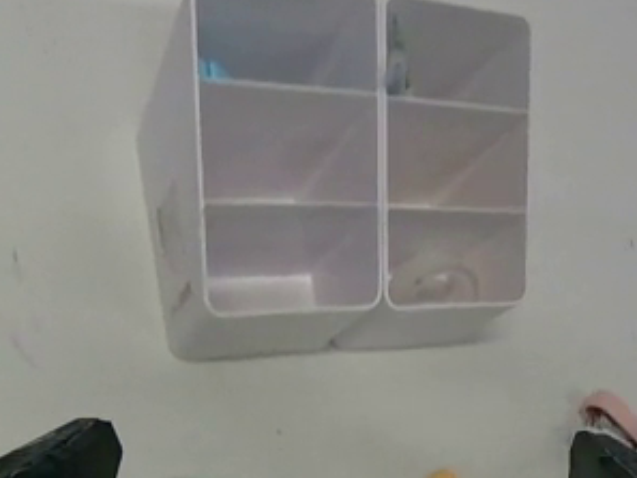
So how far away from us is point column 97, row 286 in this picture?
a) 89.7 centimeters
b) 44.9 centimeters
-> b
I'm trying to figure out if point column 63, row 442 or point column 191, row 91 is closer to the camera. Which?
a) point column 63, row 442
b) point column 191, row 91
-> a
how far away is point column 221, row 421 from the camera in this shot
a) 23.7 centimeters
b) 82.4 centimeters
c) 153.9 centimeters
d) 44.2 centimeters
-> d
